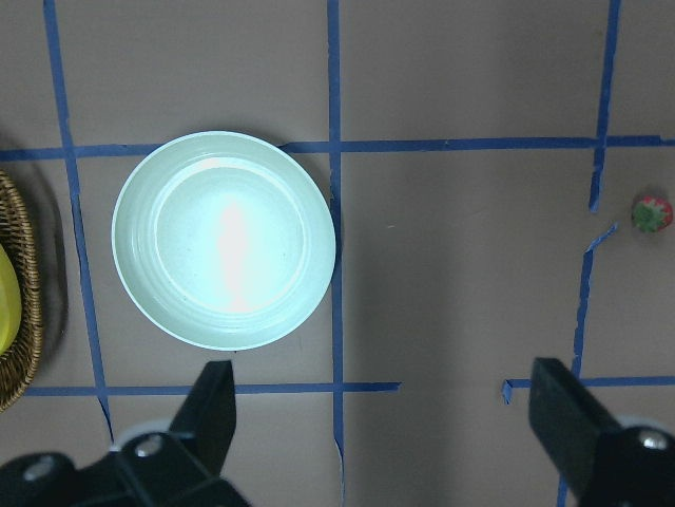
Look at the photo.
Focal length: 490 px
> What distance is the mint-green plate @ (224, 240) from the camera at, in cm? Tell me briefly.
45.5 centimeters.
